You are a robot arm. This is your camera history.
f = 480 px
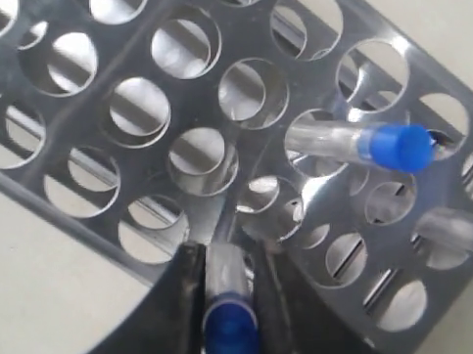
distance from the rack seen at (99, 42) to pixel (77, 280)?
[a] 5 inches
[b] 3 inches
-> [a]
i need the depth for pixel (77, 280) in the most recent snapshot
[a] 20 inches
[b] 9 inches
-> [b]
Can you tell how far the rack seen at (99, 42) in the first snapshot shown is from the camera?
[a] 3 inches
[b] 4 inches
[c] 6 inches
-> [c]
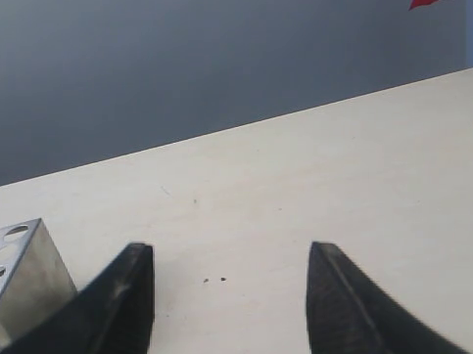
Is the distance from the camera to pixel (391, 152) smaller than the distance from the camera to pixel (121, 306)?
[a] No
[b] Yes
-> [a]
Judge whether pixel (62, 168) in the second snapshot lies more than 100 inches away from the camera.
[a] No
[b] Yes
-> [a]
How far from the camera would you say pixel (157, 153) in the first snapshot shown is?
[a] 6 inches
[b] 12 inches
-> [a]
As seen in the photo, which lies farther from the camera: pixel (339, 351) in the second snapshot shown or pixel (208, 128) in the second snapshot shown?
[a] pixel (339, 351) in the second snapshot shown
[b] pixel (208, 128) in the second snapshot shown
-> [b]
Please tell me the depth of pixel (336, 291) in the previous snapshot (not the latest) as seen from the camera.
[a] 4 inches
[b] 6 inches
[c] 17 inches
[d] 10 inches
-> [b]
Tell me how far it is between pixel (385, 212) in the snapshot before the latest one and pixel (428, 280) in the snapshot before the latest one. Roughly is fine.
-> 1 inch
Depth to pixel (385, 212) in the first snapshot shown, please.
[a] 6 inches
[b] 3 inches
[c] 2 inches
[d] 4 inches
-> [a]
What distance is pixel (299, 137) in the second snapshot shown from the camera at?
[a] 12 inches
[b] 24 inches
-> [b]
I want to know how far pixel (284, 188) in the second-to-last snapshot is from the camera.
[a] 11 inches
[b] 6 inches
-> [b]
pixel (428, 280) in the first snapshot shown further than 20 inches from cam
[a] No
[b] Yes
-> [a]
